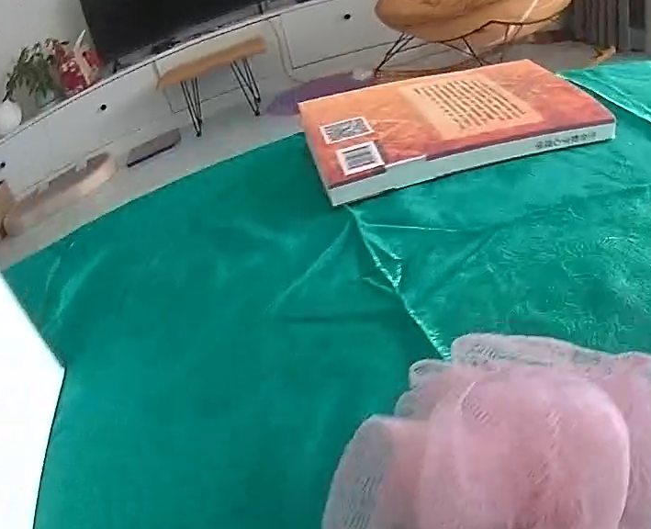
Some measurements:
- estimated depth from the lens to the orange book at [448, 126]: 0.38 m
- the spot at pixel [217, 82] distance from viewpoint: 2.59 m
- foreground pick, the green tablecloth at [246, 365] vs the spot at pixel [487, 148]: the green tablecloth at [246, 365]
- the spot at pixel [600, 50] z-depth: 2.28 m
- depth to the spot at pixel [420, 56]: 2.31 m
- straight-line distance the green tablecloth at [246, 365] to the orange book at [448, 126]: 0.22 m
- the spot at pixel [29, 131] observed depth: 2.56 m
